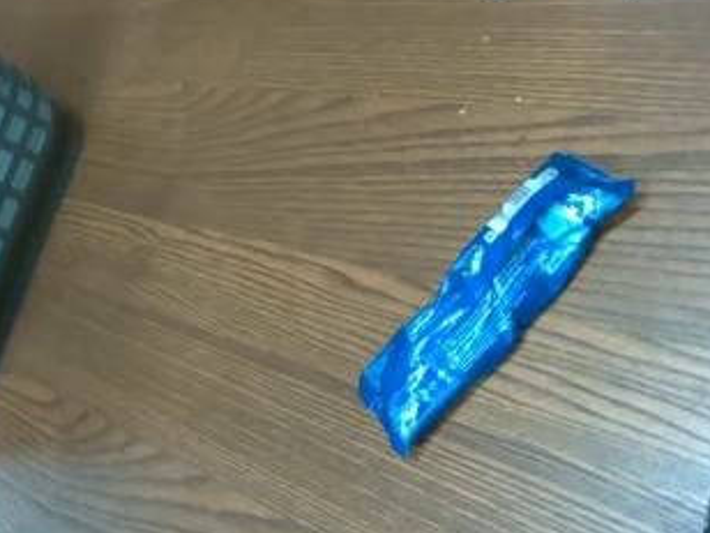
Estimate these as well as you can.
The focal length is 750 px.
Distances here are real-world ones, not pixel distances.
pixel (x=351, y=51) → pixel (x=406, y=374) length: 25.9 cm.
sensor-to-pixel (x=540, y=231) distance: 40.3 cm.
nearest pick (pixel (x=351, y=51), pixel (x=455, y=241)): Pixel (x=455, y=241).
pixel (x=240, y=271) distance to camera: 55.0 cm.
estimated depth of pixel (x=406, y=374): 42.4 cm.
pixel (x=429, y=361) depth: 41.9 cm.
